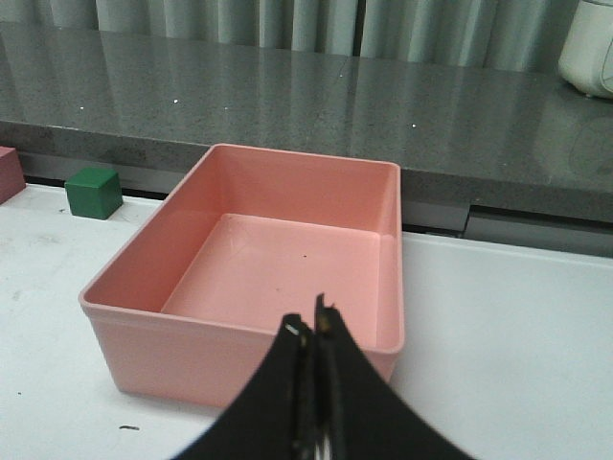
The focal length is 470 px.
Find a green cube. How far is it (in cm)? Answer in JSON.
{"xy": [92, 191], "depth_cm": 60.5}
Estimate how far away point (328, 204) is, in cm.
61.6
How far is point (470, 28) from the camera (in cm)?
106.4
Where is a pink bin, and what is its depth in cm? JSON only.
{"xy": [262, 230], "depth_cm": 61.6}
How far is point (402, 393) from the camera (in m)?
0.415
